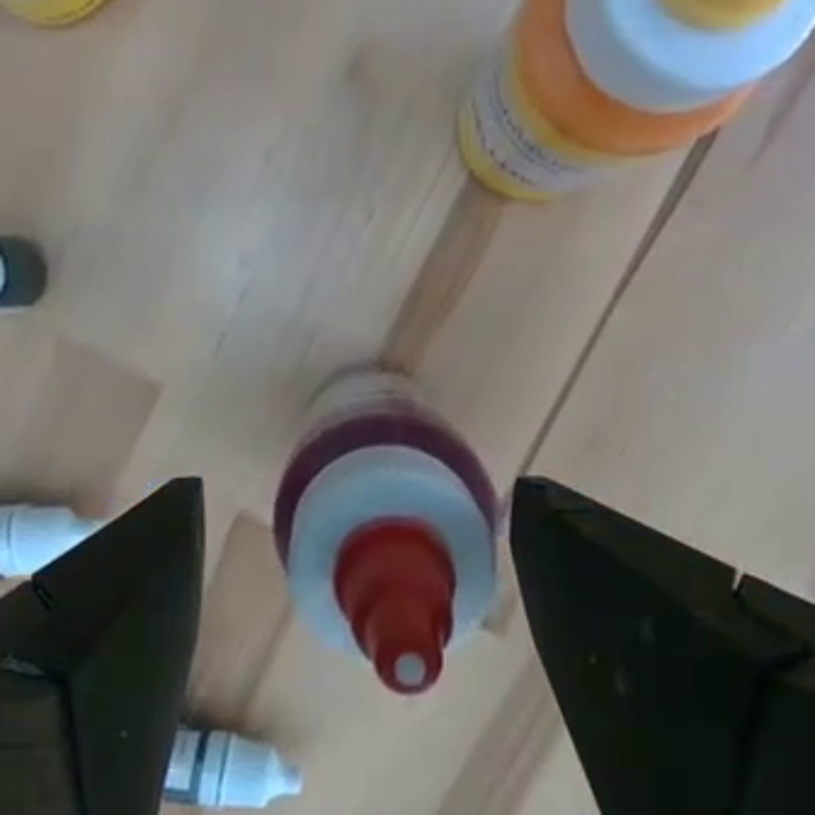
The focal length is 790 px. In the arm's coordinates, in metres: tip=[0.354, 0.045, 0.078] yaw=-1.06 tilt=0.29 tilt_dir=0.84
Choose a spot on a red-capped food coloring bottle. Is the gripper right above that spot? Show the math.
Red-capped food coloring bottle: at (386, 498)
Going straight down, the gripper lands at: (373, 519)
Gap right in the image ≈ 0.002 m
Gap up in the image ≈ 0.005 m
Image right, in the arm's axes = (cos(yaw), sin(yaw)) = (cos(-1.06), sin(-1.06)) = (0.489, -0.872)
Image up, in the arm's axes = (-sin(yaw), cos(yaw)) = (0.872, 0.489)
Move = gap right × image right + gap up × image up = 0.002 × (0.489, -0.872) + 0.005 × (0.872, 0.489) = (0.005, 0.001) m
New position = tip + move = (0.354, 0.045) + (0.005, 0.001) = (0.359, 0.046) m
Length of the move = √(0.005² + 0.001²) = 0.005 m
Lined up (within 0.02 m)? 0.005 < 0.02, so yes
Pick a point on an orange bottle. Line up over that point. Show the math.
Orange bottle: at (651, 30)
Going straight down, the gripper lands at: (373, 519)
Gap right in the image ≈ 0.031 m
Gap up in the image ≈ 0.060 m
Image right, in the arm's axes = (cos(yaw), sin(yaw)) = (cos(-1.06), sin(-1.06)) = (0.489, -0.872)
Image up, in the arm's axes = (-sin(yaw), cos(yaw)) = (0.872, 0.489)
Move = gap right × image right + gap up × image up = 0.031 × (0.489, -0.872) + 0.060 × (0.872, 0.489) = (0.067, 0.002) m
New position = tip + move = (0.354, 0.045) + (0.067, 0.002) = (0.421, 0.047) m
Length of the move = √(0.067² + 0.002²) = 0.067 m
Lined up before the move (within 0.02 m)? 0.067 ≥ 0.02, so no
